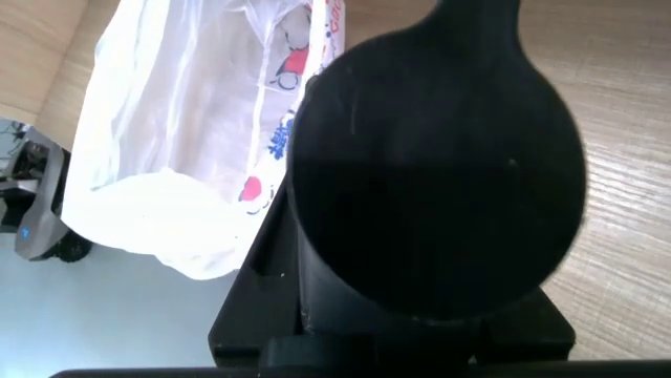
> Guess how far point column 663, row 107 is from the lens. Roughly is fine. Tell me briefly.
Looks like 232 mm.
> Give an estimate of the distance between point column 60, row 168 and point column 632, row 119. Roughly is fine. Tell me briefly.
1724 mm or so.
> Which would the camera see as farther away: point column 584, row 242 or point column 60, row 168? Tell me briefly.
Probably point column 60, row 168.
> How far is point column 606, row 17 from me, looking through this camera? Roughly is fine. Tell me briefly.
Roughly 257 mm from the viewpoint.
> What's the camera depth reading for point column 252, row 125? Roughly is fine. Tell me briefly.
Estimated at 388 mm.
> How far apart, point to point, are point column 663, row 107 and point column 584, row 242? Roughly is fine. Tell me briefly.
Around 105 mm, point to point.
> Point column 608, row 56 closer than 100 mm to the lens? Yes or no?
no
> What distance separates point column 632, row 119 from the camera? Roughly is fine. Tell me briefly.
238 mm or so.
